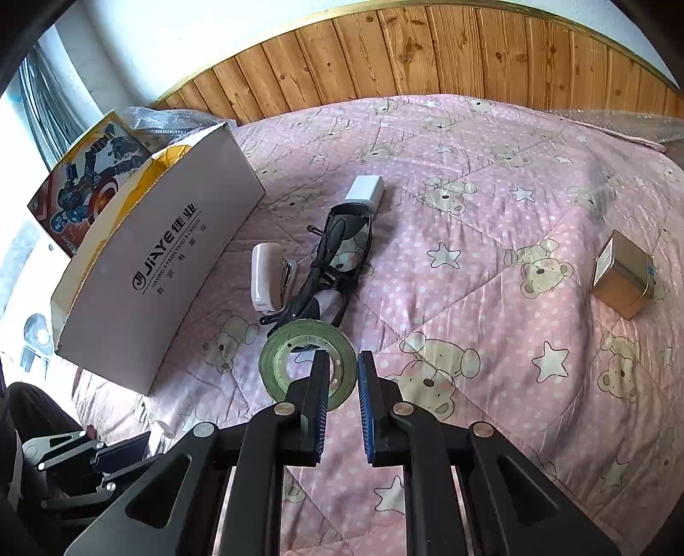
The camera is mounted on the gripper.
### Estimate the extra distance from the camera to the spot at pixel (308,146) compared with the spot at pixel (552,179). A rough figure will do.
The camera's distance to the spot at pixel (308,146) is greater than its distance to the spot at pixel (552,179) by 167 mm.

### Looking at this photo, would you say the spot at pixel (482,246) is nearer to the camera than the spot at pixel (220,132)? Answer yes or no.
yes

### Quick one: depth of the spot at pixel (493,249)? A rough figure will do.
The estimated depth of the spot at pixel (493,249) from the camera is 197 mm.

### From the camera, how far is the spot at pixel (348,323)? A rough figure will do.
The depth of the spot at pixel (348,323) is 200 mm.

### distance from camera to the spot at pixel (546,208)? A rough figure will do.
Relative to the camera, the spot at pixel (546,208) sits at a depth of 201 mm.

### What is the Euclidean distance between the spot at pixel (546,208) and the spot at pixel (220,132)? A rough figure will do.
The estimated distance from the spot at pixel (220,132) to the spot at pixel (546,208) is 365 mm.

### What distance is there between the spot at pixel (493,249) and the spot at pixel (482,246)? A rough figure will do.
The spot at pixel (482,246) lies at a distance from the spot at pixel (493,249) of about 11 mm.

